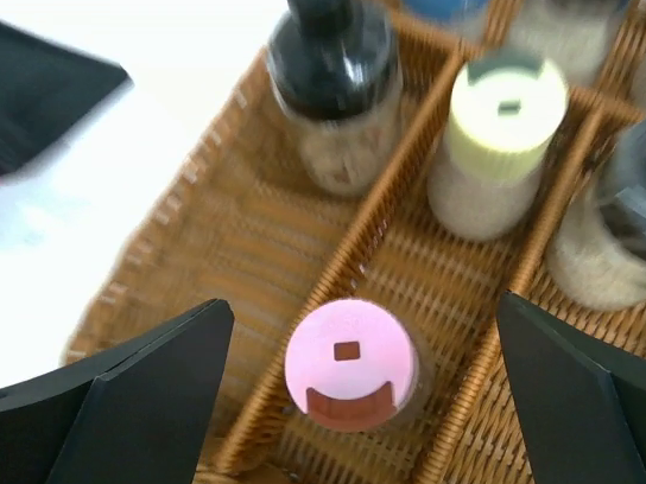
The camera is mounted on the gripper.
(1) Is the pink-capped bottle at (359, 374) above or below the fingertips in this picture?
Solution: Below.
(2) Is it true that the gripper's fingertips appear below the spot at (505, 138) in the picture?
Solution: Yes.
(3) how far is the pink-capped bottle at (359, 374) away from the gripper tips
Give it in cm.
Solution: 2.9 centimetres.
